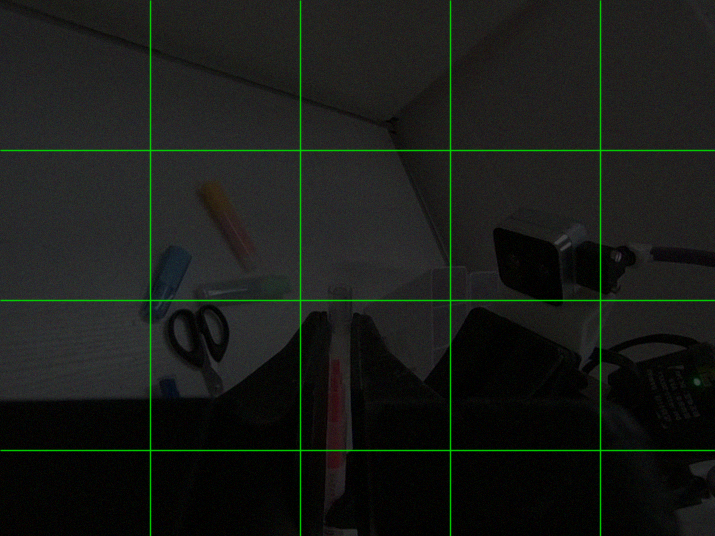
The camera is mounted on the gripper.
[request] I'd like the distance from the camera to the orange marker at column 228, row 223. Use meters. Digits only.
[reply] 0.522
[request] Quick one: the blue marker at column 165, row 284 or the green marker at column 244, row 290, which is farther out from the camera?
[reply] green marker
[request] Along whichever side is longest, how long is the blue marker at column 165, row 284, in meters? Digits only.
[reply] 0.086
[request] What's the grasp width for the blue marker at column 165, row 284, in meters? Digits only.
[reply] 0.028
